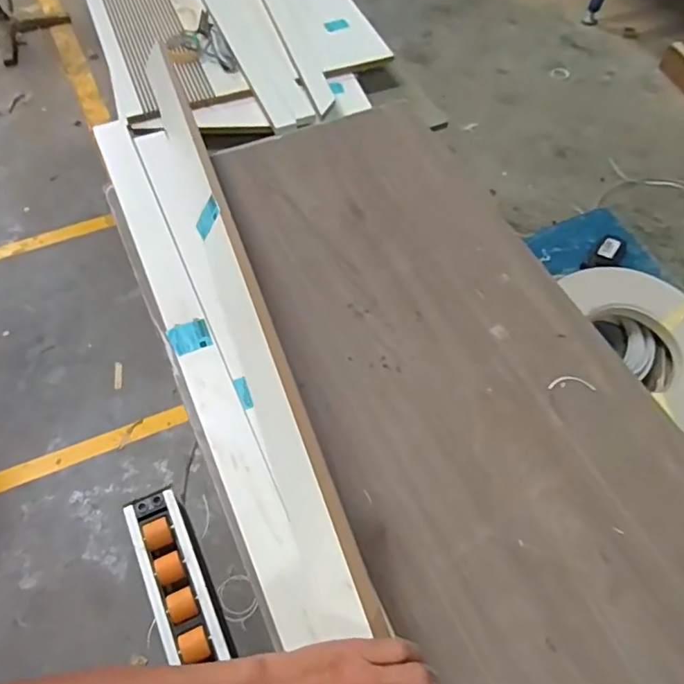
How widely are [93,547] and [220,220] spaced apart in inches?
42.99

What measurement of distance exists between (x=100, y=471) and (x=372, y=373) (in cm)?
111.2

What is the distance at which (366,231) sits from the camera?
0.757m

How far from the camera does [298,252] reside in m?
0.713

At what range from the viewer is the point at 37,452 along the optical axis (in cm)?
148.7

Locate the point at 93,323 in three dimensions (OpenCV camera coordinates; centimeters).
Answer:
(-80.6, -5.7, 166.2)

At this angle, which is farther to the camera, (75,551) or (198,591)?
(75,551)

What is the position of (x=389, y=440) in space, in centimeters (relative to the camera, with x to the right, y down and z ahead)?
(5.1, 11.0, 58.7)

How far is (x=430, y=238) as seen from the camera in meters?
0.763

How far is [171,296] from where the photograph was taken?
643mm

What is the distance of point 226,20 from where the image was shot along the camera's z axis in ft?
4.637

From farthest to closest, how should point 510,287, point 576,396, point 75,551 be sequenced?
point 75,551 > point 510,287 > point 576,396

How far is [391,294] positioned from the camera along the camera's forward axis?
70.0cm

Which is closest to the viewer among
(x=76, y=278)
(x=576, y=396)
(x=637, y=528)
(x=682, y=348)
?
(x=637, y=528)

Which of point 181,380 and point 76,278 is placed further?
point 76,278

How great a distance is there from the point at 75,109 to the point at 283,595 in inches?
103.89

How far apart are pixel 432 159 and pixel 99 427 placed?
4.011ft

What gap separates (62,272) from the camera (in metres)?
1.737

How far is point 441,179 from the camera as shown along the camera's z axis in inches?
32.56

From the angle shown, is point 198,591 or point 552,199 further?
point 552,199

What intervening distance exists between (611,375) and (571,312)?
0.094 m

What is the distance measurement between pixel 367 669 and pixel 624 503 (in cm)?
36.2

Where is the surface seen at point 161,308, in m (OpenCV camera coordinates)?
(-0.219, -0.040, 0.633)
